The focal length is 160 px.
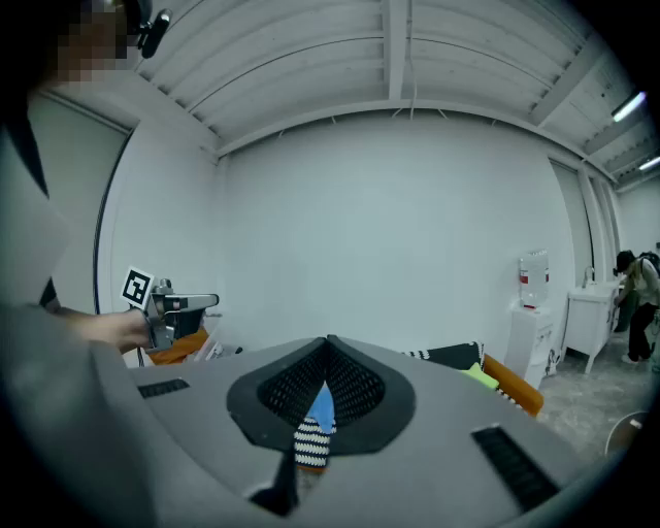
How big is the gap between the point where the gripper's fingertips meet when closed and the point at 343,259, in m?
1.092

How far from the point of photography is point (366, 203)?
1.171 meters

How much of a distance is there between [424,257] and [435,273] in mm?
150

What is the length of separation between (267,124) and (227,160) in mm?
712

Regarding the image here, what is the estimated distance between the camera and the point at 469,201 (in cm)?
97.1

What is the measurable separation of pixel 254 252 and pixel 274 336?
0.802m

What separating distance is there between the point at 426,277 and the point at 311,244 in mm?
916

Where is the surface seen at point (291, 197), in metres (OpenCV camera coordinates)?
(-0.343, -0.590, 1.330)

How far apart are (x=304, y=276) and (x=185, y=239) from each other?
1195 millimetres

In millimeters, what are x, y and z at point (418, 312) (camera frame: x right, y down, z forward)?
(654, 370, 1036)

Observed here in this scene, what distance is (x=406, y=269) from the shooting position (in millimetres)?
1076

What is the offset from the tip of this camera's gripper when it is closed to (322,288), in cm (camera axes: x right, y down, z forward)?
(-4.9, 14.6, 110.9)

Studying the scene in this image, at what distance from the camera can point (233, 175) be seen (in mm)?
1543

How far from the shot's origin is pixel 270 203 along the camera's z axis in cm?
137.9

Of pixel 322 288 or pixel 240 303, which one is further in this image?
pixel 240 303

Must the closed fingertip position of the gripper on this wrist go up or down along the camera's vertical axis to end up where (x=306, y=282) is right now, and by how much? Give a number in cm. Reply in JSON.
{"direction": "down", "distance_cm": 10.2}

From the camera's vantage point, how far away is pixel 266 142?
4.805 ft

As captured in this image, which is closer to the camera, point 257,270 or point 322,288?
point 322,288

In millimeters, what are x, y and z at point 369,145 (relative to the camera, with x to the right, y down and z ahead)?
(360, -1047, 1188)

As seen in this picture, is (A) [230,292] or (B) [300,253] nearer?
(B) [300,253]

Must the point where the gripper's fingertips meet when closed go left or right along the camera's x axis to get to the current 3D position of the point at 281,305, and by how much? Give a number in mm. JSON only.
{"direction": "left", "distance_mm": 409}

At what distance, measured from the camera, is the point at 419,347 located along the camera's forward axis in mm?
1013

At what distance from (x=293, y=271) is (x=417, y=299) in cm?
99.0

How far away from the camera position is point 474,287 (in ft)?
3.074

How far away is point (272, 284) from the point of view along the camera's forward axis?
1322 millimetres
